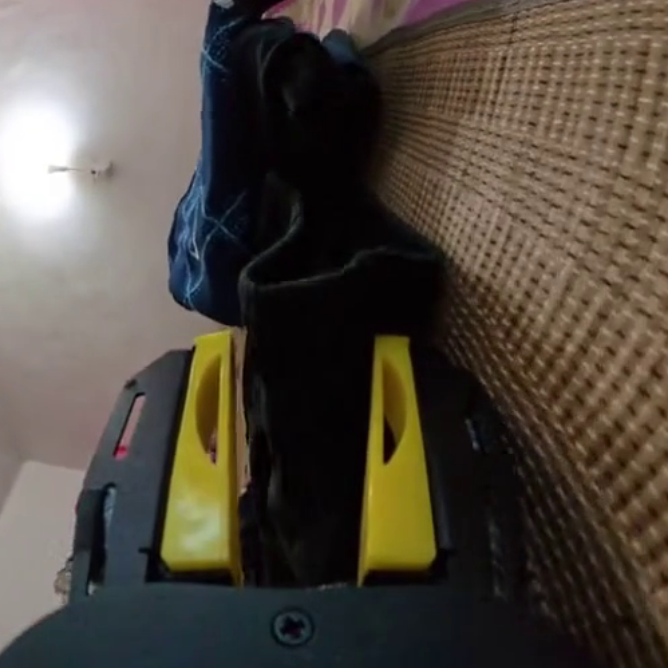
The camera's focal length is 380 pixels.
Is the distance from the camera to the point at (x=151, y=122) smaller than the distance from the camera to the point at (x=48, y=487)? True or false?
true

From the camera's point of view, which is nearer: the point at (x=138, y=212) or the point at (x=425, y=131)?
the point at (x=425, y=131)

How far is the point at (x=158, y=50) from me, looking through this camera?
about 4.5 feet

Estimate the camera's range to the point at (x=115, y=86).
about 4.7 feet

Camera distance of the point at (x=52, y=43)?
about 4.0 feet

